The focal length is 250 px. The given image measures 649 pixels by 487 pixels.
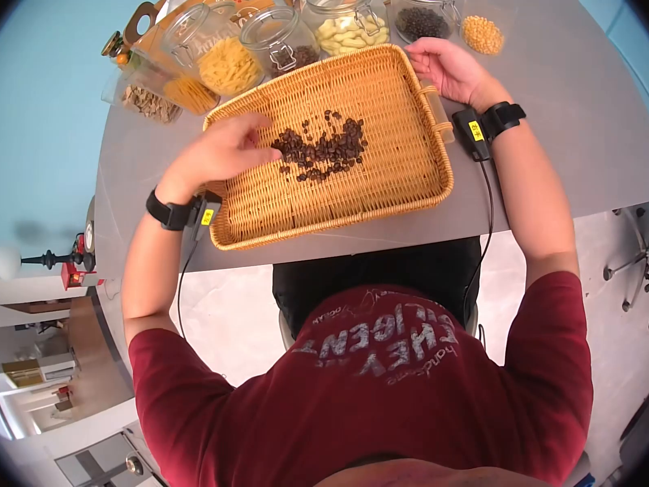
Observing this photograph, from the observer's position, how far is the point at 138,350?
229 millimetres

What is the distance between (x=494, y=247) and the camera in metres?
0.83

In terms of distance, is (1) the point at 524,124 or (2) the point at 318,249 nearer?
(1) the point at 524,124

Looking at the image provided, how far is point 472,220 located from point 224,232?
14.84 inches

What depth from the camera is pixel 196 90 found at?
35.3cm

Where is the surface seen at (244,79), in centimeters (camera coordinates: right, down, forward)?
(-13.8, -28.1, 34.6)

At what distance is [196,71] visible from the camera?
32.0 cm

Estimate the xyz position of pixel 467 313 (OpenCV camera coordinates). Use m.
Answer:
(0.320, 0.159, 0.475)

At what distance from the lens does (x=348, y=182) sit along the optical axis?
0.34m

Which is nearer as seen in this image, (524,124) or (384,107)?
(524,124)

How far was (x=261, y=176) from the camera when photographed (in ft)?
1.24

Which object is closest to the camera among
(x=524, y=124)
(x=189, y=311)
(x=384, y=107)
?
(x=524, y=124)

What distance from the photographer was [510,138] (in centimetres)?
21.7

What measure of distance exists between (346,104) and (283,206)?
0.18m

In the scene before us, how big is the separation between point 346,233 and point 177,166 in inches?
9.45

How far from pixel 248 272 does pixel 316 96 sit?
3.666 feet

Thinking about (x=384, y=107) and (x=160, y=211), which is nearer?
(x=160, y=211)

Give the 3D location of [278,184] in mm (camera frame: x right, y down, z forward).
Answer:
(-70, -90, 368)

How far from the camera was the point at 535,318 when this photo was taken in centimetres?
19.8

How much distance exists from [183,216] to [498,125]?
0.41 metres

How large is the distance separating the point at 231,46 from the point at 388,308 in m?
0.52

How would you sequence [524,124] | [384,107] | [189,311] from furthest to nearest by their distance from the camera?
[189,311] > [384,107] > [524,124]

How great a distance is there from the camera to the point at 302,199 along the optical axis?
14.10 inches
